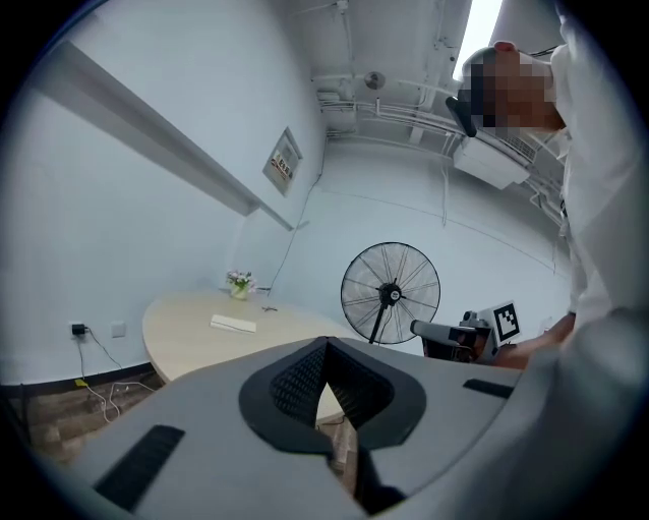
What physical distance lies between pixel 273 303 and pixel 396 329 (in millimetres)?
948

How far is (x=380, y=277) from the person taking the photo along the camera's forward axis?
1166 mm

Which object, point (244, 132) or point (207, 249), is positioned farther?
point (207, 249)

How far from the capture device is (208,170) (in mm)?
811

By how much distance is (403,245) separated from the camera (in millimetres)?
1100

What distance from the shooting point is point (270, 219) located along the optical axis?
1.492 m

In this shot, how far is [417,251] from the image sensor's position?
1.045 meters

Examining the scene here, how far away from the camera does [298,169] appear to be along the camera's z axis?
1601 mm

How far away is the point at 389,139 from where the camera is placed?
1885mm

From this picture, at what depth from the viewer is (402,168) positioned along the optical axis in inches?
71.72

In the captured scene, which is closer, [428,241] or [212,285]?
[212,285]

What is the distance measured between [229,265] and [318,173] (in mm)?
1715

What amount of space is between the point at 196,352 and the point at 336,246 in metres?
1.677

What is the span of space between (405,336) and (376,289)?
1.390 ft

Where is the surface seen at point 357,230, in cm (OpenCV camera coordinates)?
(40.3, -36.1, 183.5)

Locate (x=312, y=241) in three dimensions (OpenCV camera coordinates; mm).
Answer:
(-147, -231, 1921)

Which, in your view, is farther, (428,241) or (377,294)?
(428,241)

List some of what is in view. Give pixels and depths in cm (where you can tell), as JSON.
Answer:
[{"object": "small flower pot", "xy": [239, 285], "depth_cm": 84.2}, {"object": "pale oval table", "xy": [181, 333]}]
